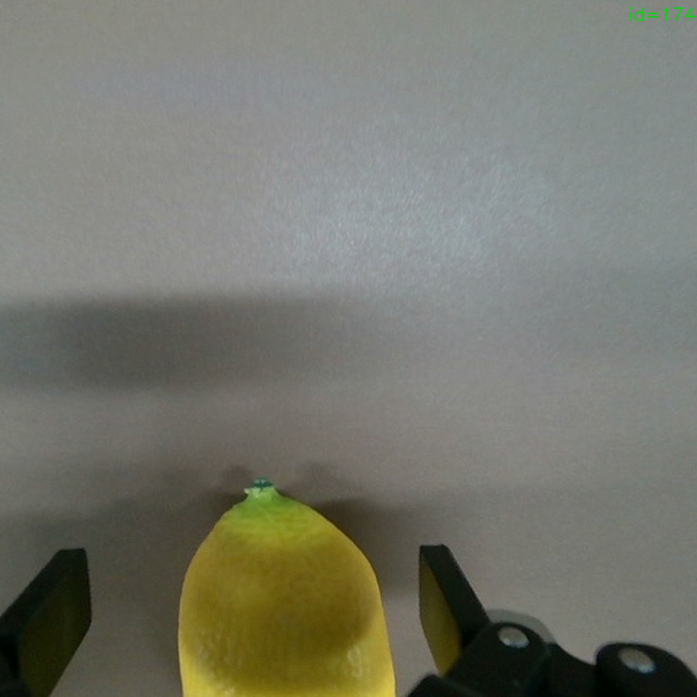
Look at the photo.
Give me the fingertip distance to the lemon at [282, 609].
2.9 centimeters.
